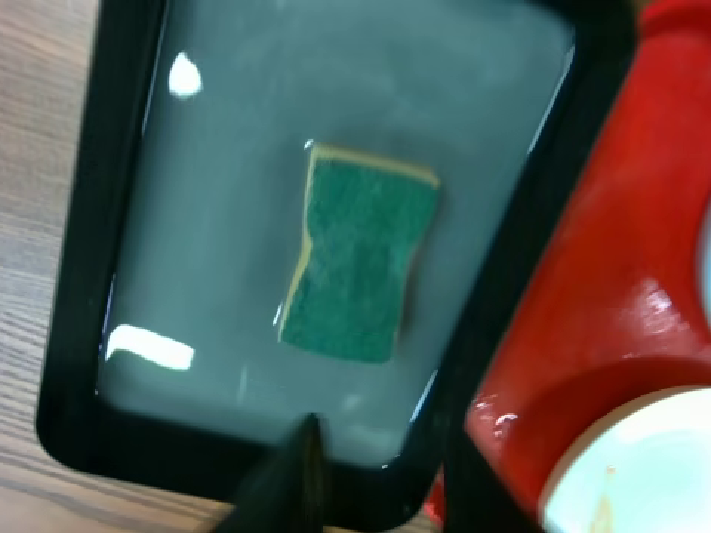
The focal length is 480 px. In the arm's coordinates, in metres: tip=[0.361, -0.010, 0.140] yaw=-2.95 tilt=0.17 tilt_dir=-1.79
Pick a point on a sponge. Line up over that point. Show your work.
Sponge: at (371, 205)
Going straight down, the gripper lands at: (362, 263)
Offset right in the picture ≈ 0.003 m
Offset up in the picture ≈ 0.026 m
Picture right, in the arm's axes = (cos(yaw), sin(yaw)) = (cos(-2.95), sin(-2.95)) = (-0.982, -0.190)
Picture up, in the arm's axes = (-sin(yaw), cos(yaw)) = (0.190, -0.982)
Move = offset right × picture right + offset up × picture up = 0.003 × (-0.982, -0.190) + 0.026 × (0.190, -0.982) = (0.002, -0.026) m
Goal = tip + move = (0.361, -0.010) + (0.002, -0.026) = (0.363, -0.036) m
Length of the move = √(0.002² + (-0.026)²) = 0.026 m
Lined up to begin with (within 0.02 m)? 0.026 ≥ 0.02, so no
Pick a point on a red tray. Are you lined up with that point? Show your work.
Red tray: at (611, 341)
Going straight down, the gripper lands at: (362, 263)
Offset right in the picture ≈ 0.136 m
Offset up in the picture ≈ -0.054 m
Picture right, in the arm's axes = (cos(yaw), sin(yaw)) = (cos(-2.95), sin(-2.95)) = (-0.982, -0.190)
Picture up, in the arm's axes = (-sin(yaw), cos(yaw)) = (0.190, -0.982)
Move = offset right × picture right + offset up × picture up = 0.136 × (-0.982, -0.190) + (-0.054) × (0.190, -0.982) = (-0.144, 0.027) m
Goal = tip + move = (0.361, -0.010) + (-0.144, 0.027) = (0.217, 0.017) m
Length of the move = √((-0.144)² + 0.027²) = 0.147 m
Lined up (within 0.02 m)? 0.147 ≥ 0.02, so no
